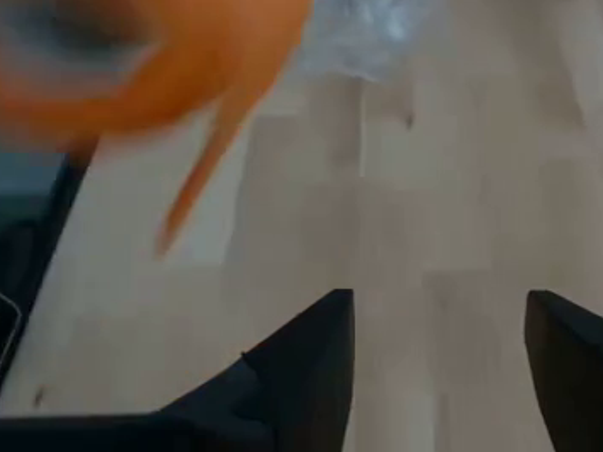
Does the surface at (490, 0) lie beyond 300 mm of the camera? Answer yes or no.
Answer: Yes
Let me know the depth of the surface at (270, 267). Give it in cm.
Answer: 36.3 cm.
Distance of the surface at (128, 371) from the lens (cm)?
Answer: It's 33.8 cm away.
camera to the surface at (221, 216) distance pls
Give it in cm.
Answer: That's 39.4 cm.
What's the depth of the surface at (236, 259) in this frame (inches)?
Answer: Maybe 14.6 in.
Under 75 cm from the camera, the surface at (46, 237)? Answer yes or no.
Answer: Yes
